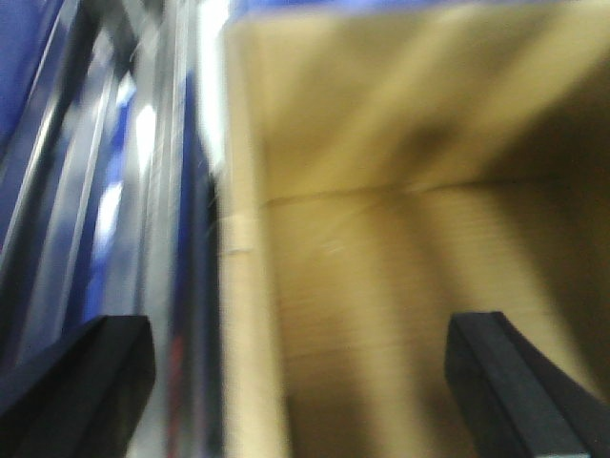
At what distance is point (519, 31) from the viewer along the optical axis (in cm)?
31.7

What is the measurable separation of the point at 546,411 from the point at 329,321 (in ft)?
1.005

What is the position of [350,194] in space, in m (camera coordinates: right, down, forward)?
(0.051, -0.013, 0.436)

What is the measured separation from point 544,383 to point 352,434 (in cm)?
27.5

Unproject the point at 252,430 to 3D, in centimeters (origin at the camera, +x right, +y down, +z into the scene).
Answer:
(-1.4, 7.4, 15.7)

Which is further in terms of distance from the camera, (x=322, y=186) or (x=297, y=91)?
(x=322, y=186)

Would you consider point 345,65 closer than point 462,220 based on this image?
Yes

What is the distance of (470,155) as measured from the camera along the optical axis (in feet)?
1.385

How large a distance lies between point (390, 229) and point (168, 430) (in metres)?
0.243

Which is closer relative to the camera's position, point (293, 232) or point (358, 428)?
point (358, 428)

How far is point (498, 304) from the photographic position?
37.4cm

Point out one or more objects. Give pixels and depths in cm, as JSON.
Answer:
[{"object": "carton", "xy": [410, 238], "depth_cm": 42.4}]

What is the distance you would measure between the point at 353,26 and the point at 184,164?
0.232 meters

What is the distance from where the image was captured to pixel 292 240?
418 millimetres

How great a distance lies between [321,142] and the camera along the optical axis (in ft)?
1.224

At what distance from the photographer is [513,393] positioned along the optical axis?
84mm

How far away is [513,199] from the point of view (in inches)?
17.84

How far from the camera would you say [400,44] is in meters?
0.316
